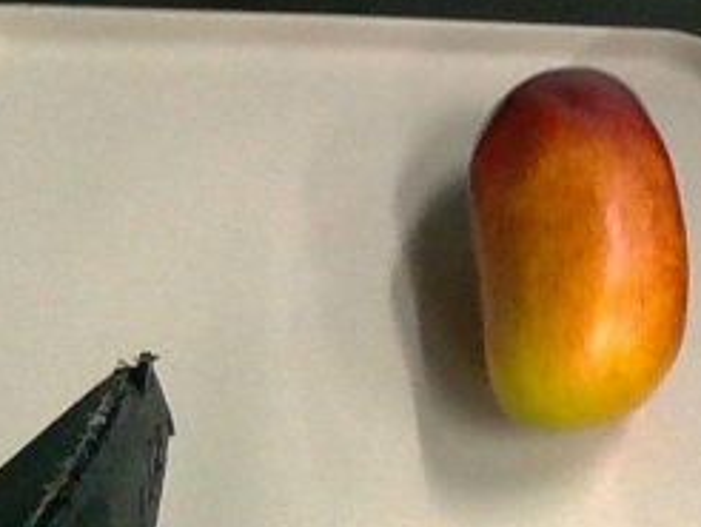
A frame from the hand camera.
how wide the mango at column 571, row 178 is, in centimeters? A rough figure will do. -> 6 centimeters.
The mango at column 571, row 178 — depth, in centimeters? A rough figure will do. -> 31 centimeters.
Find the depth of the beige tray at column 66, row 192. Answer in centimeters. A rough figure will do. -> 36 centimeters.
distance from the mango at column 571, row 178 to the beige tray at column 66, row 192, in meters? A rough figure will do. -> 0.17 meters.
